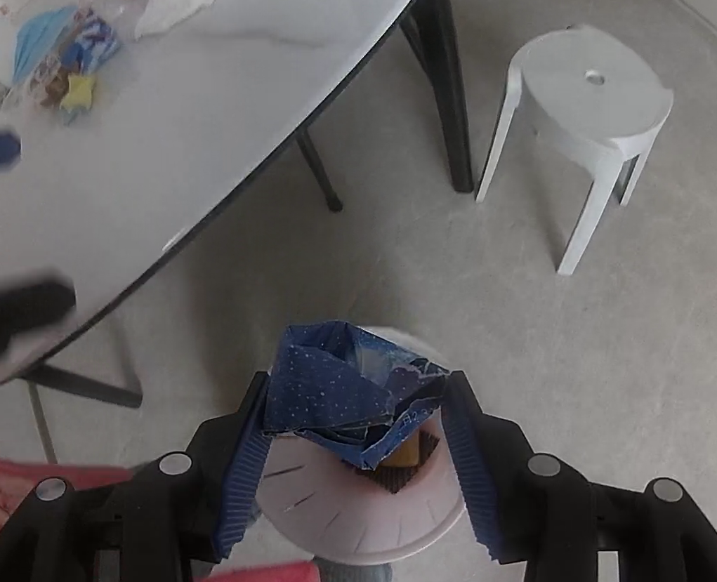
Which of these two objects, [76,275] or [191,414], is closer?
[76,275]

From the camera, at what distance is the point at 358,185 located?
1.12 m

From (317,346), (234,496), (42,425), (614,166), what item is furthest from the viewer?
(42,425)

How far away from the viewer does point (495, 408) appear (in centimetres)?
88.8

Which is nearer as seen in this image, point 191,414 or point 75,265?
point 75,265

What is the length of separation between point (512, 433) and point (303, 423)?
0.05 metres

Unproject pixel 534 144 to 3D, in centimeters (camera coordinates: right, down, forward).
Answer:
(47.5, -38.9, 105.3)

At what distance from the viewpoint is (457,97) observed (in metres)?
0.72

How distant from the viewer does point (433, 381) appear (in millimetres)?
105

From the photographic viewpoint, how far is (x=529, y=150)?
1.05 m

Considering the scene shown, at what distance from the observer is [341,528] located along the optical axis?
18.01 inches

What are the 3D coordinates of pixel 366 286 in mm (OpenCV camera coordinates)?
(20, -10, 1032)

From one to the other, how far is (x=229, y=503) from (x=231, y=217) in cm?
117.2

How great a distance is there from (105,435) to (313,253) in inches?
31.86

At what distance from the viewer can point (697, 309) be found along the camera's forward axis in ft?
2.73

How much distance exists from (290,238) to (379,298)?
0.949 ft

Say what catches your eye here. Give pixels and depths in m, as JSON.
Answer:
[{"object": "blue wrapper", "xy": [340, 392], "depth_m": 0.094}, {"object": "bin", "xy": [358, 522], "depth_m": 0.486}]

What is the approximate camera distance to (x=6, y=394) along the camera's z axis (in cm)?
115.9
